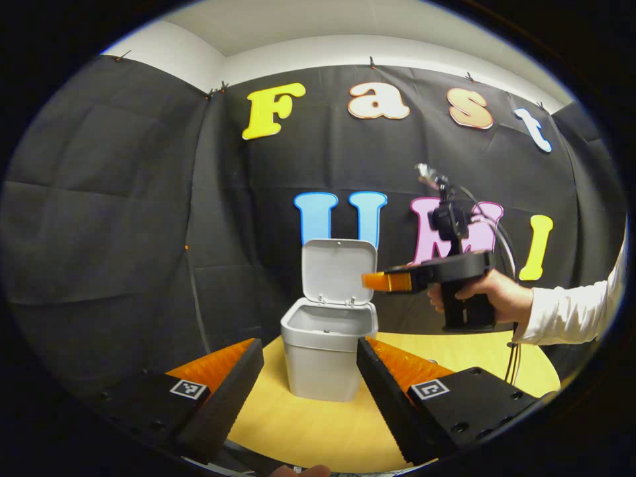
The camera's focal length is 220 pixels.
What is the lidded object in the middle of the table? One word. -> Bin
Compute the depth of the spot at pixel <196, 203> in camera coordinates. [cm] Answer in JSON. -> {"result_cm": 77.0}
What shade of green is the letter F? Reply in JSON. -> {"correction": "The letter F is yellow, not green."}
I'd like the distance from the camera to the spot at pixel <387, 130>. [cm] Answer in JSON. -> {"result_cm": 65.9}
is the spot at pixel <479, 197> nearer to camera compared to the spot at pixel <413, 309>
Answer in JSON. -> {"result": true}
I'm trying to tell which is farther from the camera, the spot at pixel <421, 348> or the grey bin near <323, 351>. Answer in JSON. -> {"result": "spot at pixel <421, 348>"}
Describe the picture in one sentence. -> A small light grey bin with its lid open stands on a yellow table between the black and orange jaws of a gripper, while a hand on the right holds another such gripper in front of a black curtain with colourful letters reading "Fast UMI".
